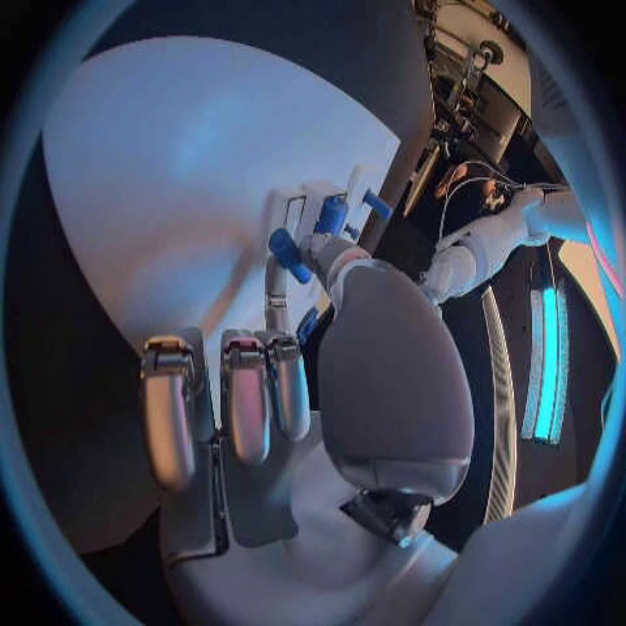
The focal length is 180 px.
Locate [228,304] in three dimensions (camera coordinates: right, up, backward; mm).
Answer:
(-64, 4, -132)

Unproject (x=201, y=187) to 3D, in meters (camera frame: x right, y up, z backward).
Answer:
(-0.052, 0.047, -0.067)

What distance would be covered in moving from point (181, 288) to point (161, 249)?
0.026 meters

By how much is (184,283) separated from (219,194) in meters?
0.045

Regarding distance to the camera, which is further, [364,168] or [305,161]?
[364,168]

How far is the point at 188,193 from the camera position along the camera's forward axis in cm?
6.3

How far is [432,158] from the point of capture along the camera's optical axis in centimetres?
107.1

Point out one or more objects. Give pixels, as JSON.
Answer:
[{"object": "dark metal rack", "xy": [464, 78]}]

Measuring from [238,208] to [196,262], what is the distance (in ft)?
0.116

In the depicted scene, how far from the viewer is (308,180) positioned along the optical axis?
12.6 centimetres

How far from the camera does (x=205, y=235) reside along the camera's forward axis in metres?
0.083

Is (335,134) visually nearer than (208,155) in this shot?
No

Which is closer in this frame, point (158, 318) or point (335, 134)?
point (158, 318)

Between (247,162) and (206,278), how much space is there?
61 mm

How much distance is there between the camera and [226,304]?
0.129 metres

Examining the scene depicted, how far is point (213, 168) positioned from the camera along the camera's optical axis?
2.60 inches

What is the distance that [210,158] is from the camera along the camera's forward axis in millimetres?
62

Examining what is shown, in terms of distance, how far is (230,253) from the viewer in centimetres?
10.6
